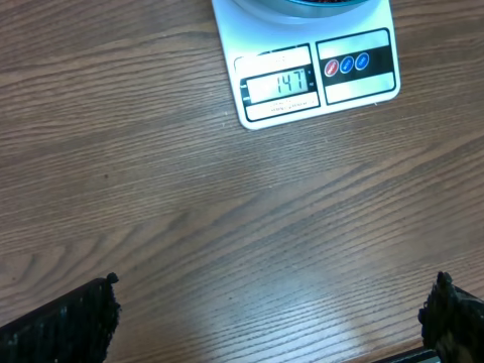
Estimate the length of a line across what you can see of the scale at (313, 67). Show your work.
True size: about 15.3 cm
Opposite edges: (227, 66), (393, 29)
Size in pixels = sqrt((393 - 227)^2 + (66 - 29)^2) = 170 px
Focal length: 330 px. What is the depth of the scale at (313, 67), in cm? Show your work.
Distance = focal length * true size / size in pixels = 330 * 15.3 / 170 = 29.7 cm
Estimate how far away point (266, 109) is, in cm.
29.3
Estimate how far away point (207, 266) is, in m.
0.317
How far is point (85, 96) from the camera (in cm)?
29.2
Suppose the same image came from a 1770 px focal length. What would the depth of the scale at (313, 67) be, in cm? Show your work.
Distance = focal length * true size / size in pixels = 1770 * 15.3 / 170 = 159.3 cm
